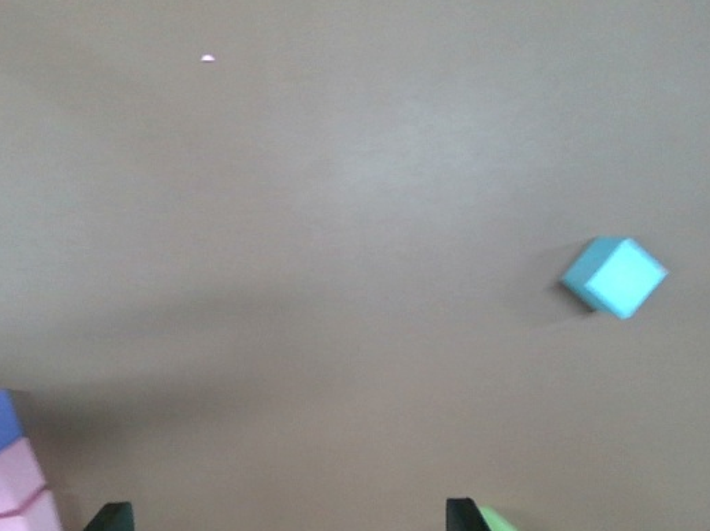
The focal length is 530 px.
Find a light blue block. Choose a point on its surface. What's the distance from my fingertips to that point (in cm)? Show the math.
Where the fingertips would meet: pixel (291, 507), depth ~ 16.4 cm
Light blue block: pixel (614, 277), depth ~ 53.3 cm
Forward = object depth - fingertip depth = 53.3 - 16.4 = 36.9 cm
Right of the fingertips ~ 30.2 cm
Down from the fingertips ~ -9.7 cm
Distance = sqrt(forward**2 + right**2 + down**2) = sqrt(36.9**2 + 30.2**2 + (-9.7)**2) = 48.7 cm
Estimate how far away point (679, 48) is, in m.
0.552
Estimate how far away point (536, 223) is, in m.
0.581
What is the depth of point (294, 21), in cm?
53.8
